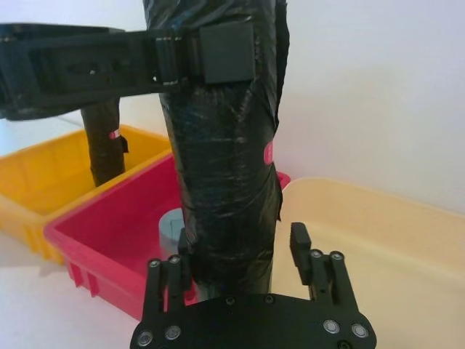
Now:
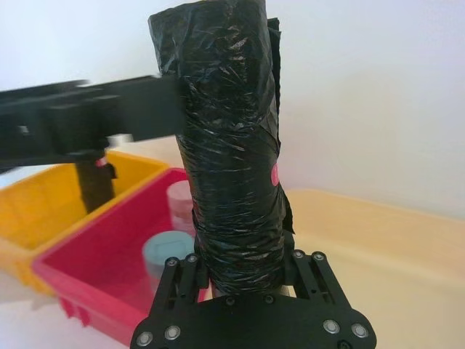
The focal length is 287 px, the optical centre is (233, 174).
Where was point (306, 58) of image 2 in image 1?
[336, 41]
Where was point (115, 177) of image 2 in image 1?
[127, 151]
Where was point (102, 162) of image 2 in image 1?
[115, 135]
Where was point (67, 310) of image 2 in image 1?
[75, 279]
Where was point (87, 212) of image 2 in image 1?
[97, 184]
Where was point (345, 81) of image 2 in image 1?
[374, 68]
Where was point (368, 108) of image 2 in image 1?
[395, 98]
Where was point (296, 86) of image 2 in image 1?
[321, 70]
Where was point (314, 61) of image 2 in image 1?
[344, 45]
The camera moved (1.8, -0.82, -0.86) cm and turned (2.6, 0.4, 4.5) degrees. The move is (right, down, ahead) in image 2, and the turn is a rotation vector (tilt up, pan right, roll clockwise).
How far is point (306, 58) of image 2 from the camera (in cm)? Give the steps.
In image 1: (336, 41)
Lens distortion: small
Without the rotation = (336, 41) rotated by (-2.6, -0.4, -4.5) degrees = (322, 49)
Disparity in x = 322 - 306 = 16 px
Pixels from centre = 322 - 233 = 89 px
Depth = (focal length * move right - pixels from centre * move ahead) / disparity = (287 * 1.8 - 89 * (-0.86)) / 16 = (516.6 - (-76.54)) / 16 = 593.14 / 16 = 37.1 cm
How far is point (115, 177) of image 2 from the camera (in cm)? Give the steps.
In image 1: (127, 151)
Lens distortion: small
Without the rotation = (127, 151) rotated by (-2.6, -0.4, -4.5) degrees = (124, 172)
Disparity in x = 124 - 115 = 9 px, too small to triangulate
Estimated depth: about 44.5 cm
